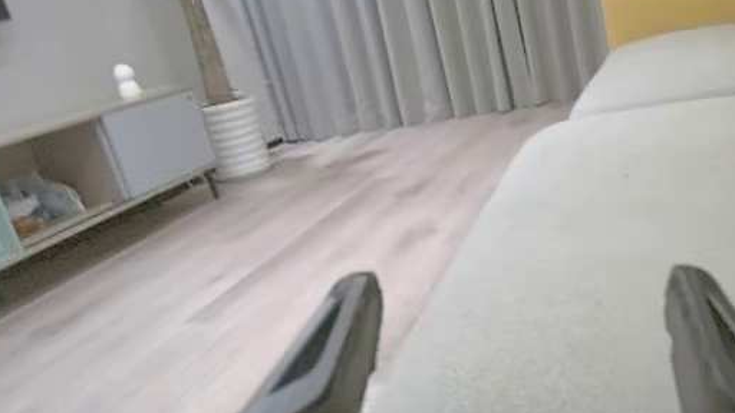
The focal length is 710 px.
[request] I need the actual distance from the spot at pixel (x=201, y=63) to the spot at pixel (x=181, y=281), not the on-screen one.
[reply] 1.5 m.
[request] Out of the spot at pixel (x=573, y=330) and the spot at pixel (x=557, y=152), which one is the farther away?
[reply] The spot at pixel (x=557, y=152).
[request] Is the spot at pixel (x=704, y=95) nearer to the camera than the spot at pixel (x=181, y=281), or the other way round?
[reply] The spot at pixel (x=704, y=95).
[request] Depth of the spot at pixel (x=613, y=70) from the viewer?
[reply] 2.0 m.
